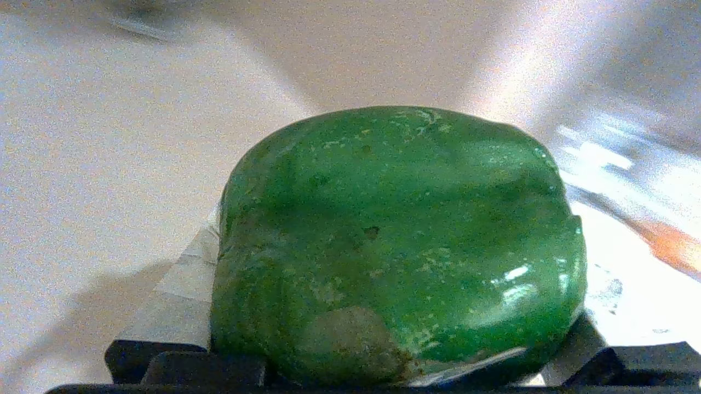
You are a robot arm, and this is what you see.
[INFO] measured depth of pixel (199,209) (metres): 0.221
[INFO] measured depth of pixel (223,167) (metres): 0.237
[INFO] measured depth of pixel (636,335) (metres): 0.075
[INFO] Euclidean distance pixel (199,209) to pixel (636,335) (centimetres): 21.5
